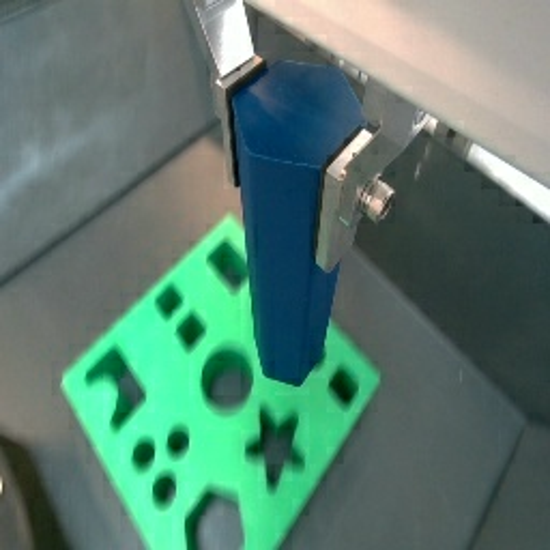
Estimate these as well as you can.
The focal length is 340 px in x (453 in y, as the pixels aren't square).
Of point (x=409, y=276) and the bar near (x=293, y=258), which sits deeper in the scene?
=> point (x=409, y=276)
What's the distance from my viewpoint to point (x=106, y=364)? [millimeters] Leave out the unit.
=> 348
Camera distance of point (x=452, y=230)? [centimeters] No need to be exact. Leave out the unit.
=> 34
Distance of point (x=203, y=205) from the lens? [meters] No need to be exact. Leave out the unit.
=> 0.49
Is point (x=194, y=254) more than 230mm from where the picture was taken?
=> yes
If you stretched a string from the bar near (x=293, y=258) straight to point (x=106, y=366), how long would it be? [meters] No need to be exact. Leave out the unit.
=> 0.29
